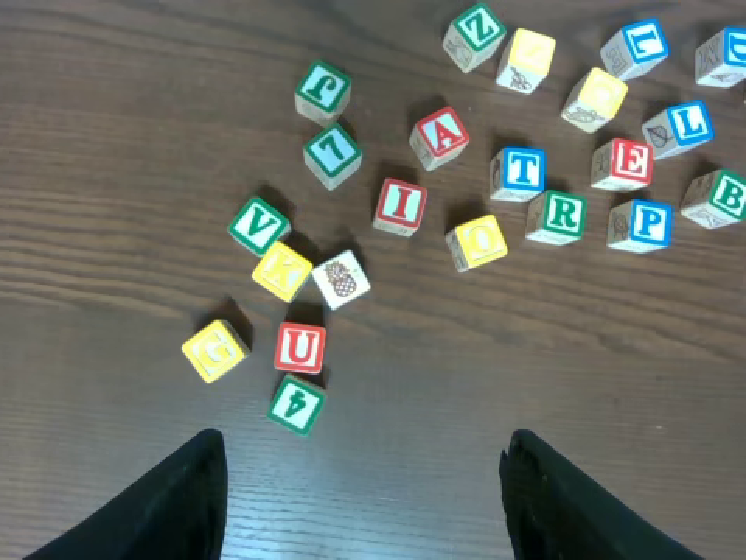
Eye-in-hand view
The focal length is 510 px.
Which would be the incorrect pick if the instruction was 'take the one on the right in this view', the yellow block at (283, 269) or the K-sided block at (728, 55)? The yellow block
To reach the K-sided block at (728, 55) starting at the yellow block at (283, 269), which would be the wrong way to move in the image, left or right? Left
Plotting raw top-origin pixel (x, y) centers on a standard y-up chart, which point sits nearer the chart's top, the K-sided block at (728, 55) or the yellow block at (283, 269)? The yellow block
